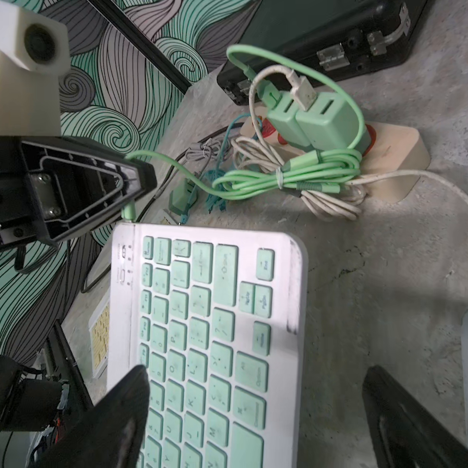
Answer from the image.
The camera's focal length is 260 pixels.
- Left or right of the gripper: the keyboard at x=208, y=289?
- left
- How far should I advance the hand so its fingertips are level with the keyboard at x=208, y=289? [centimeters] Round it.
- The keyboard at x=208, y=289 is 5 centimeters ahead.
